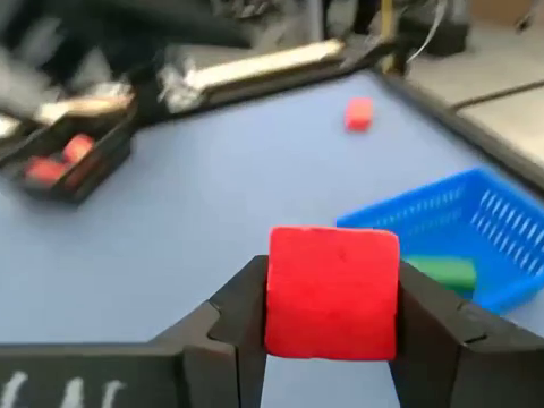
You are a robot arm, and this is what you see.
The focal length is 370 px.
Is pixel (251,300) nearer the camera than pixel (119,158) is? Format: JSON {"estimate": true}
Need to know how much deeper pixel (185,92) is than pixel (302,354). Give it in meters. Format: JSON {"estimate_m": 0.508}
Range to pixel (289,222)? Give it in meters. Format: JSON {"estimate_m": 0.374}
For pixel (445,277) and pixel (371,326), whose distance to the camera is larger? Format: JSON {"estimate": "pixel (445,277)"}
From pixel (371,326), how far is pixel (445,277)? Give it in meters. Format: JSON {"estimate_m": 0.240}
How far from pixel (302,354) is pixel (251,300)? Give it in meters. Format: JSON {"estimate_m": 0.019}
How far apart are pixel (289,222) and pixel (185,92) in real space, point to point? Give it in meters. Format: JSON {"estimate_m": 0.331}
